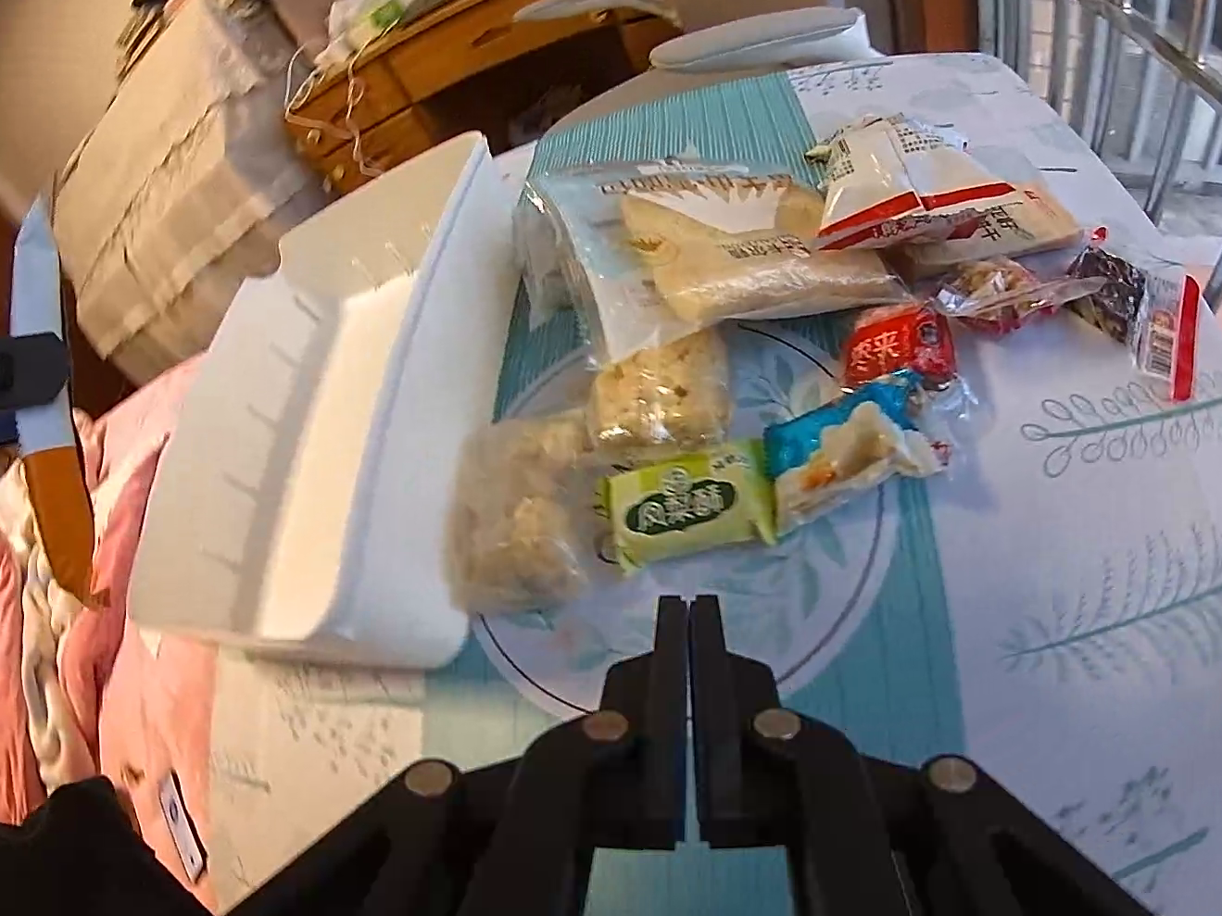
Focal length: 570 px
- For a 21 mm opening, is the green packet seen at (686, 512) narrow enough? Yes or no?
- no
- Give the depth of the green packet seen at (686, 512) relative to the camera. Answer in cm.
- 21.9 cm
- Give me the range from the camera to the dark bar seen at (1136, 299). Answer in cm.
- 20.4 cm
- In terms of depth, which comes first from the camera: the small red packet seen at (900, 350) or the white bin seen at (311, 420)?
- the small red packet
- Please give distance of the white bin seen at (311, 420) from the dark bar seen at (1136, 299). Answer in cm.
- 52.8 cm
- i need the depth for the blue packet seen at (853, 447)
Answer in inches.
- 7.6 in
